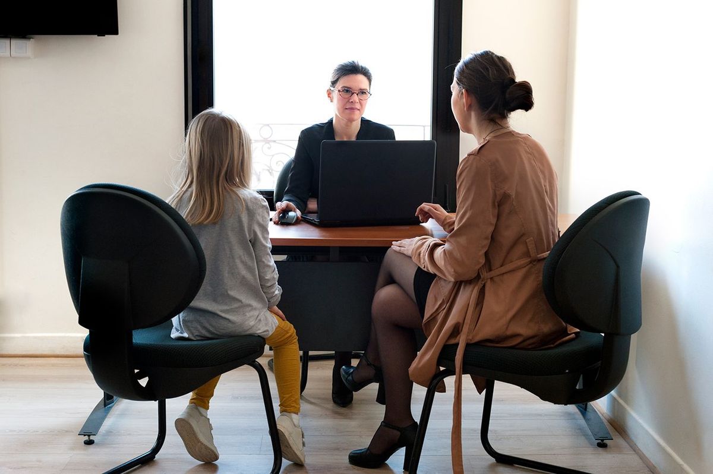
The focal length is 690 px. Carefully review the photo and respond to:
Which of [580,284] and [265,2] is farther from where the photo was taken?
[265,2]

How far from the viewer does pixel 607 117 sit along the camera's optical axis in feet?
8.59

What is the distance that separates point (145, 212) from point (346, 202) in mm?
770

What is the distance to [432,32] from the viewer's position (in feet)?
10.5

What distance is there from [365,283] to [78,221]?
107 cm

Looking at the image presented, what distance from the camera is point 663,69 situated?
212cm

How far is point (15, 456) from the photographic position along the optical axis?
7.07 ft

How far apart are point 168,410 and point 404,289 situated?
3.56ft

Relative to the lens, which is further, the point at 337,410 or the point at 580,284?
the point at 337,410

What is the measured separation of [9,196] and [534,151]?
8.07 ft

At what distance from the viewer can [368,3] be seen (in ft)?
10.5

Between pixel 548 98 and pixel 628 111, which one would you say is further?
pixel 548 98

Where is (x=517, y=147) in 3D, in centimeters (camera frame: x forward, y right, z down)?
(173, 40, -23)

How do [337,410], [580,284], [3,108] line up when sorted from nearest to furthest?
[580,284], [337,410], [3,108]

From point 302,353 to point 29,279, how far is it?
53.1 inches

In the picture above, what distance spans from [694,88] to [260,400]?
1.83 meters

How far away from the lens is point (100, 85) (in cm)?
310

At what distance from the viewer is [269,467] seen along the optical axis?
2.11 m

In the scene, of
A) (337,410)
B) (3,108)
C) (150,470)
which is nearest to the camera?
(150,470)

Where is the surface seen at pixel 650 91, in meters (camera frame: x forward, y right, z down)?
(2.21, 0.94, -0.47)

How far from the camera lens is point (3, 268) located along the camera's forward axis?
3.19 meters

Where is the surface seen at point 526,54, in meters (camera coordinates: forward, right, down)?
(3.14, 0.77, -0.83)

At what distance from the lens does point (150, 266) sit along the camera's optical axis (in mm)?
1578
